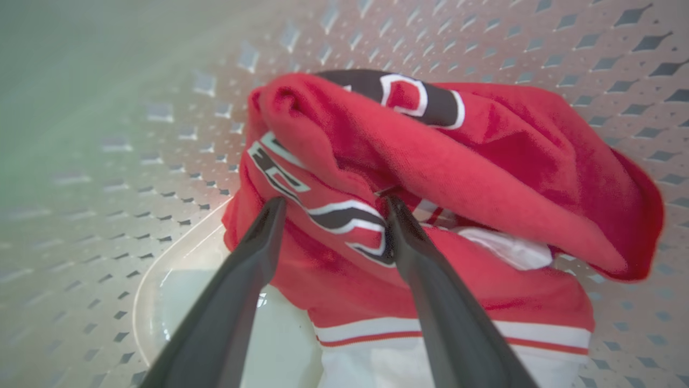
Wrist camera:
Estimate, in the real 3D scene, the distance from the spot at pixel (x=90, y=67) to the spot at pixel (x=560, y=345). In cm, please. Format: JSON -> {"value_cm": 31.5}
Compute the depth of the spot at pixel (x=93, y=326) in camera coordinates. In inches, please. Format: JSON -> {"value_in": 4.6}
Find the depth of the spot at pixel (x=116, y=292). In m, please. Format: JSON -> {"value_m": 0.127}
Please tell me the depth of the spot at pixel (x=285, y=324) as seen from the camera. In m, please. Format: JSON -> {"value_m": 0.157}
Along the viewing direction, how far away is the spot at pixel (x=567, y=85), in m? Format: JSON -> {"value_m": 0.113}
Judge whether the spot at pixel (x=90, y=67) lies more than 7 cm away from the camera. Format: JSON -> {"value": true}
